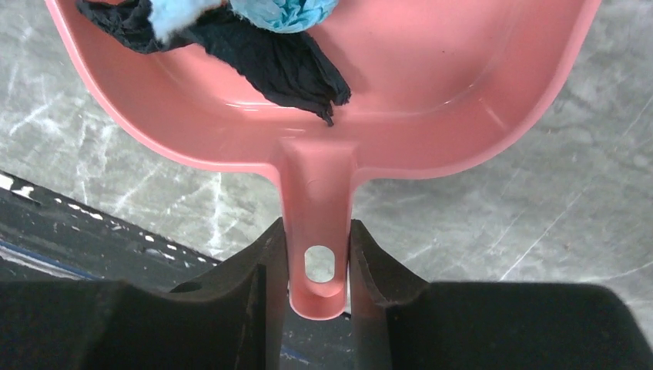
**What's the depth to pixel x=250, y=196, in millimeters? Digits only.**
213

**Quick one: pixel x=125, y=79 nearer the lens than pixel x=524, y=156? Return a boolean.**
true

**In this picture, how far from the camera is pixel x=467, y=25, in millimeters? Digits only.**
110

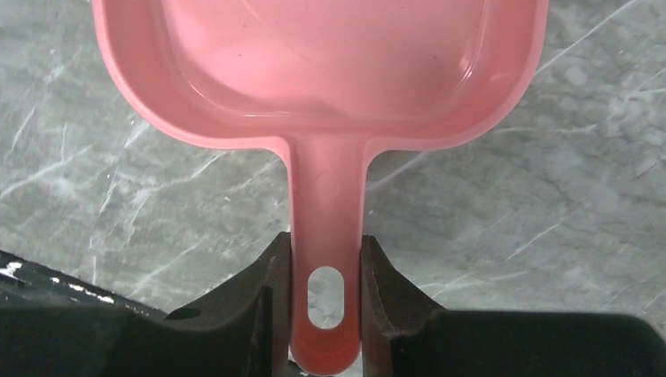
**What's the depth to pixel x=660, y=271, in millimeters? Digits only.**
203

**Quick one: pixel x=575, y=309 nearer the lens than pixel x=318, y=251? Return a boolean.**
false

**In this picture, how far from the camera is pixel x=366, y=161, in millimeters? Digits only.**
126

